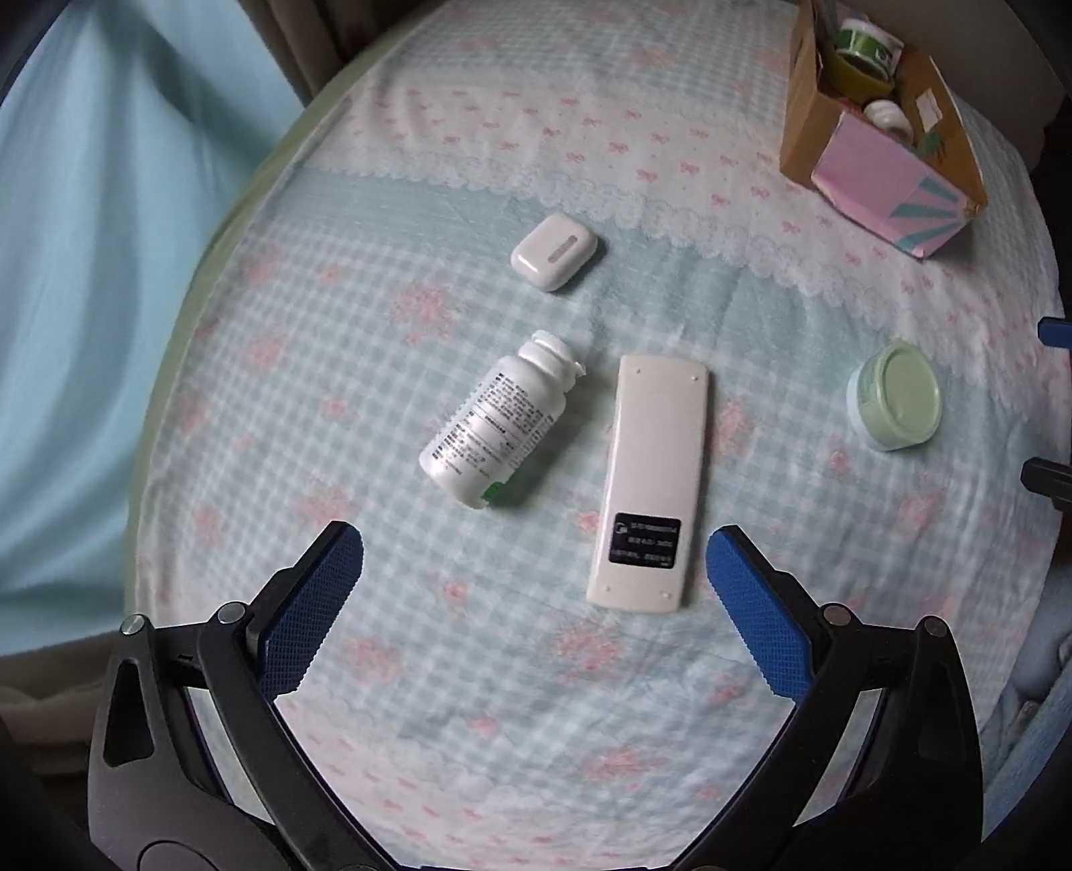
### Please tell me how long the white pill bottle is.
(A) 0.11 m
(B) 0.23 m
(A) 0.11 m

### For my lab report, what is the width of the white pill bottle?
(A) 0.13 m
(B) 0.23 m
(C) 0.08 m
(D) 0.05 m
(D) 0.05 m

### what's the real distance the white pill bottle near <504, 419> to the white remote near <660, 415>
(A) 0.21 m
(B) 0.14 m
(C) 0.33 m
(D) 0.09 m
(D) 0.09 m

